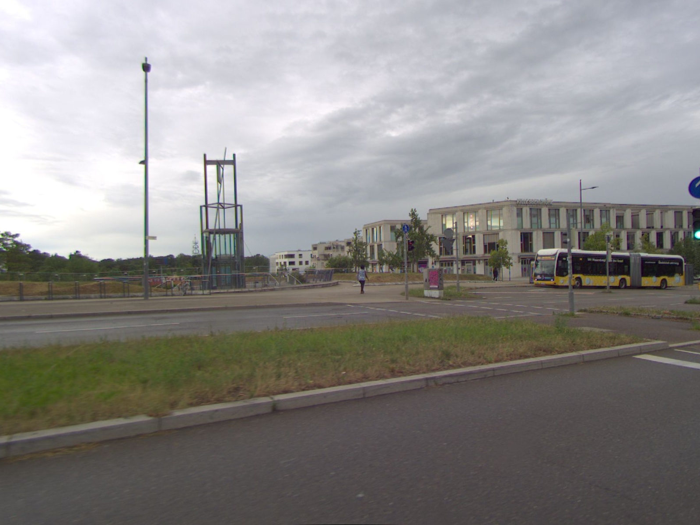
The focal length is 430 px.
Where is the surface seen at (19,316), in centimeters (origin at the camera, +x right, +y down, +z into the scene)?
(-906, 141, 1178)

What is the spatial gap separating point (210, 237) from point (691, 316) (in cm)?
3041

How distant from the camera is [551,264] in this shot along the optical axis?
37142 mm

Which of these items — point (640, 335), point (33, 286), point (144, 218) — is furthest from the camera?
point (33, 286)

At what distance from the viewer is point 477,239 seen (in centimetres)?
7536

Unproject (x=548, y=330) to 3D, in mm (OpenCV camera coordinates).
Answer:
(4186, 1391, 9079)

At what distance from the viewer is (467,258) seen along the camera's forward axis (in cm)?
7766

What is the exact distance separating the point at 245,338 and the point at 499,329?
5.02m

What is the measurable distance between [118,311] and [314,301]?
6.98 meters

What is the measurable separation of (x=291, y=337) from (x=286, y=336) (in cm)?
34

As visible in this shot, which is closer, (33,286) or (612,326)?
(612,326)

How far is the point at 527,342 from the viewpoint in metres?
7.47

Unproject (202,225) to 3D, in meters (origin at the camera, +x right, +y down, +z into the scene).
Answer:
(-12.92, -3.11, 37.86)

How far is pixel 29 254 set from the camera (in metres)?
71.9

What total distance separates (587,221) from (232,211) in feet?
223

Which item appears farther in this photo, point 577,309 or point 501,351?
point 577,309

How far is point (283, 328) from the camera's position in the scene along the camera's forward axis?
8.78 m

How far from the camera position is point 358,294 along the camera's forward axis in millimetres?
21689

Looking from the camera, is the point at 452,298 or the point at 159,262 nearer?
the point at 452,298

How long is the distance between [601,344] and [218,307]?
1126cm

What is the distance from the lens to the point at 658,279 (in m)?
42.8

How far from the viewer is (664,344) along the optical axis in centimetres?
831

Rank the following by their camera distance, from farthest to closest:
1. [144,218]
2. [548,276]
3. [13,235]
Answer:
1. [13,235]
2. [548,276]
3. [144,218]
